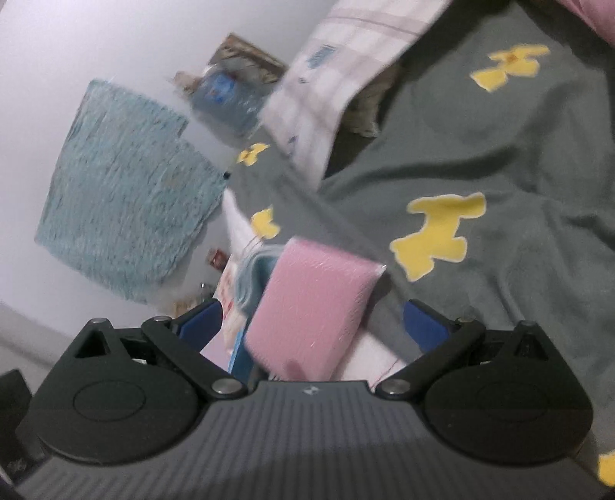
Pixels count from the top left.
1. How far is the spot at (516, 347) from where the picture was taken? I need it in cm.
roughly 6.7 centimetres
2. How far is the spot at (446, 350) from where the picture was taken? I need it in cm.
roughly 7.1 centimetres
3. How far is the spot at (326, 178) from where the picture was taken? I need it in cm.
roughly 29.7 centimetres
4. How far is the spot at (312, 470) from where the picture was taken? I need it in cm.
roughly 3.8 centimetres
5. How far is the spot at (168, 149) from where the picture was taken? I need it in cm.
roughly 155.6 centimetres
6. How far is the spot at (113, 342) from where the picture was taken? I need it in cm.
roughly 6.8 centimetres
